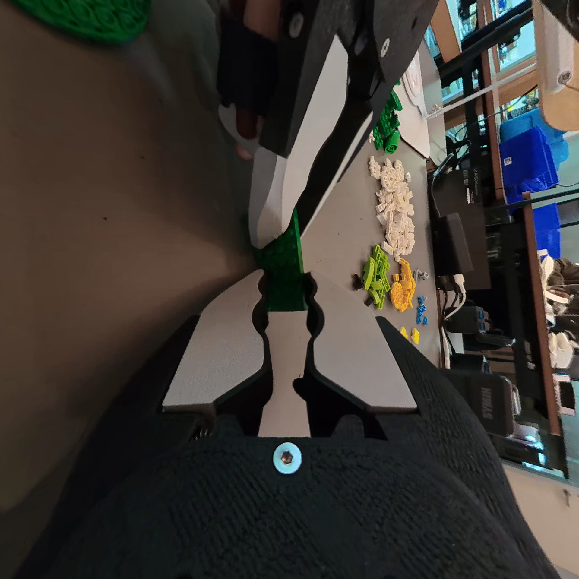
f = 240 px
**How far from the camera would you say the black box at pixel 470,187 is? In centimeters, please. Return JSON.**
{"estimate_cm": 49.9}

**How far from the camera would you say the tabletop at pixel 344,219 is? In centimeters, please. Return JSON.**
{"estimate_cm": 23.1}

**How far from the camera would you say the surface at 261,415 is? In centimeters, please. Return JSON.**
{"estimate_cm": 14.5}

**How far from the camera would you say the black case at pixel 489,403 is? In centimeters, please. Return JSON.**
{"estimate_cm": 32.2}

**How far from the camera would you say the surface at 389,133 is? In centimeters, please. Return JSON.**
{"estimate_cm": 29.7}

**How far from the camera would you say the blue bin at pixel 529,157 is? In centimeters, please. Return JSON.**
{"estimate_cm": 130.9}

